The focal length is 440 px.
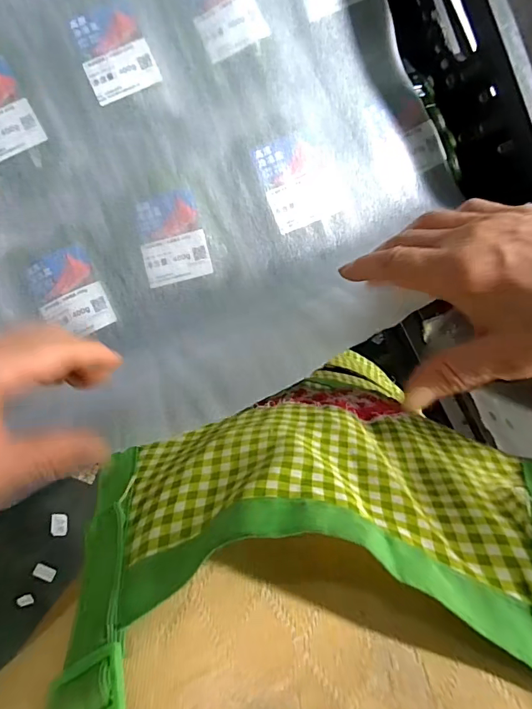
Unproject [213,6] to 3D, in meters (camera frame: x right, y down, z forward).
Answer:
(-0.047, -0.306, 0.344)

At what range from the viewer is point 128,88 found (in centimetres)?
34.8

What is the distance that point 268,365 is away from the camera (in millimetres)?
276

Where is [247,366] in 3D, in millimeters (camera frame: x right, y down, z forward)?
(-14, 5, 282)

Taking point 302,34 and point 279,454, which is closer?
point 279,454

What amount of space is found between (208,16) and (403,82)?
186mm

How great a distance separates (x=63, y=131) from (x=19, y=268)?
12.7 centimetres

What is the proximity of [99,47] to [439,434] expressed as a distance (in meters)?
0.41

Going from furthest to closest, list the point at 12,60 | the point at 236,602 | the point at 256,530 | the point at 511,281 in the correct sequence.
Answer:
the point at 12,60 > the point at 511,281 > the point at 236,602 > the point at 256,530

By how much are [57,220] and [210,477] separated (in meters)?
0.28

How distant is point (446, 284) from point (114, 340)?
0.27 meters

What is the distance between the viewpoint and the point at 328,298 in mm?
322

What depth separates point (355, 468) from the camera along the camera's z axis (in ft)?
0.73

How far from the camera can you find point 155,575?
0.18 metres

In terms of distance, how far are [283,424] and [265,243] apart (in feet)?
0.64

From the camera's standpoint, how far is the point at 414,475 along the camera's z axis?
0.799 feet

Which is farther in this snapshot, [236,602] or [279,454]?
[279,454]

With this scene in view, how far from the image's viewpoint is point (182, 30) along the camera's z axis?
0.35 metres

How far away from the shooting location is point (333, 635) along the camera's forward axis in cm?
17.6

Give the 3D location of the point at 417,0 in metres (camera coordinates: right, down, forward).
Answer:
(0.135, -0.322, 0.367)

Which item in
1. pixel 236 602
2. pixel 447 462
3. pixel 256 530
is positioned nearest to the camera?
pixel 256 530

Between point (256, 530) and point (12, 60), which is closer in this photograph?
point (256, 530)

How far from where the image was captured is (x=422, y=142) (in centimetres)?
39.3
